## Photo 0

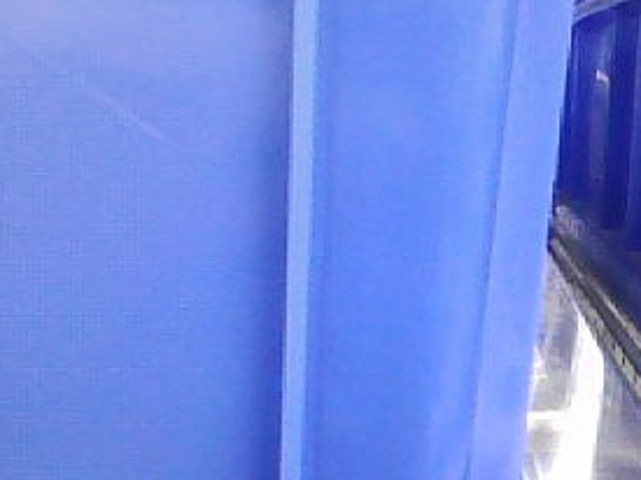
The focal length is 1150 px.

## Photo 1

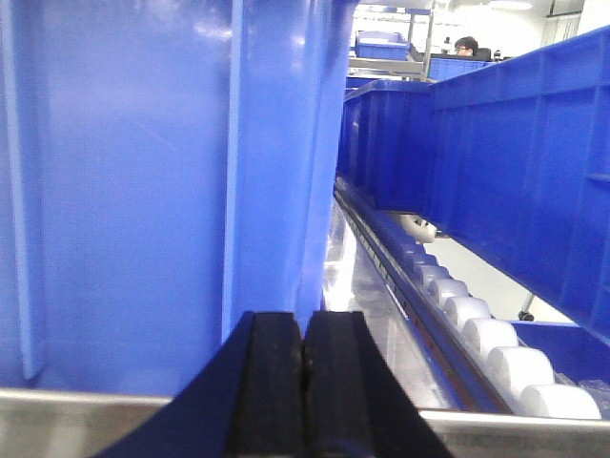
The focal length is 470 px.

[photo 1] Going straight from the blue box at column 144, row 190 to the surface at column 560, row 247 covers 24.2 centimeters.
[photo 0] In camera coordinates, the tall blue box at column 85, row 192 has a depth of 16.7 centimeters.
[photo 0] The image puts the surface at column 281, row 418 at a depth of 16.9 centimeters.
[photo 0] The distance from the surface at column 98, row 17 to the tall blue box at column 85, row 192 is 2.5 centimeters.
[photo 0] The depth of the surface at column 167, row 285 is 16.9 centimeters.
